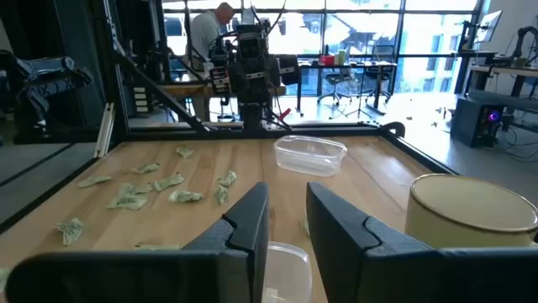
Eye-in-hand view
Give the pale mug's location relative to the fingertip point as (x, y, z) in millimetres; axes follow the camera with x right, y down, z forward.
=> (150, 33, 111)
